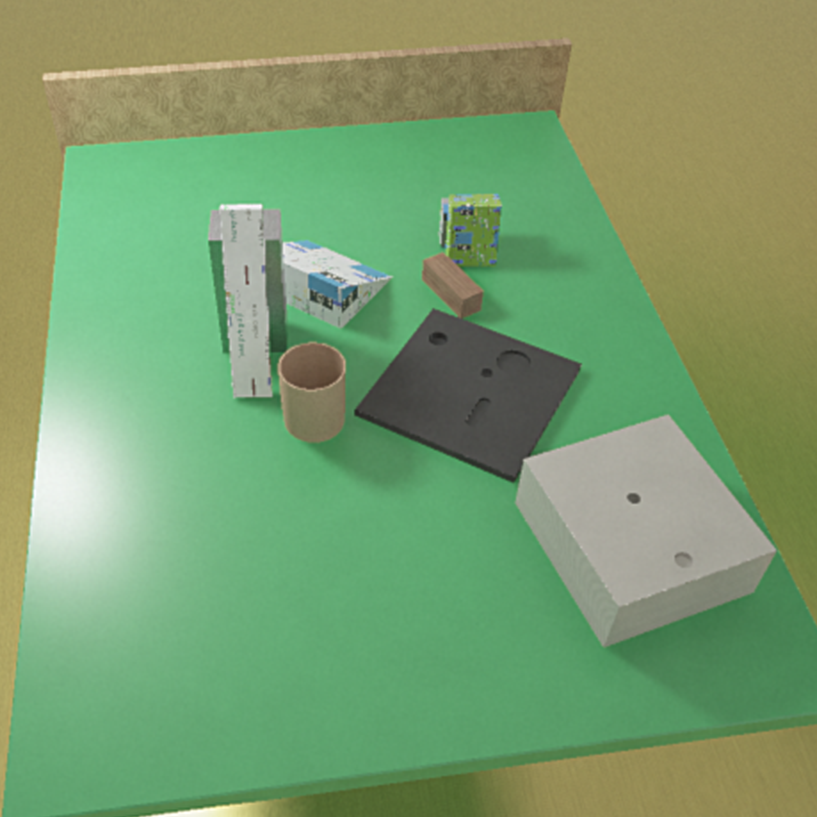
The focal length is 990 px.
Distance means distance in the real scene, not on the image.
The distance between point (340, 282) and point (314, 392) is 23.0cm.
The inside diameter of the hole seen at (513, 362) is 4.5cm.
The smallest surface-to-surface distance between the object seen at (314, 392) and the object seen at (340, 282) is 12.7cm.
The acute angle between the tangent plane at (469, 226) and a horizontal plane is 80 deg.
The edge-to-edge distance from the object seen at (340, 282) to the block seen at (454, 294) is 4.2cm.
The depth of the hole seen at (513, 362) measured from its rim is 0.6cm.
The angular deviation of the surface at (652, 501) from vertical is 90 deg.
